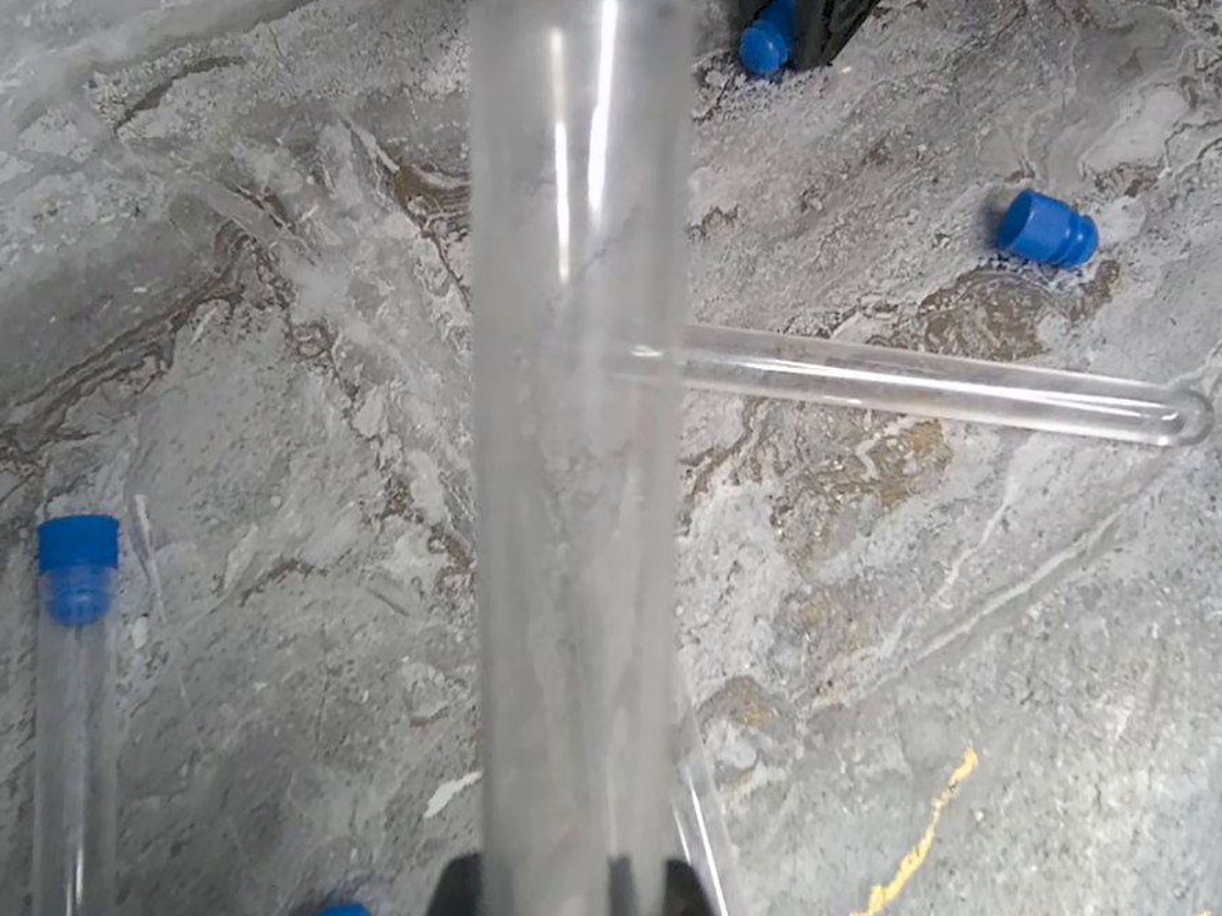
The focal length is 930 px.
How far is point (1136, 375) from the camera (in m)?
0.235
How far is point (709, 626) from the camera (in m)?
0.212
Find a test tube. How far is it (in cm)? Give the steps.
Pixel: (757, 364)
Edge pixels: (682, 353), (1210, 420)
Span in the image = sqrt((1210 - 682)^2 + (420 - 353)^2) = 532 px
Actual span ≈ 13.0 cm
Depth = focal length * actual span / span in the image = 930 * 13.0 / 532 = 22.7 cm
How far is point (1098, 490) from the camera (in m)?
0.224
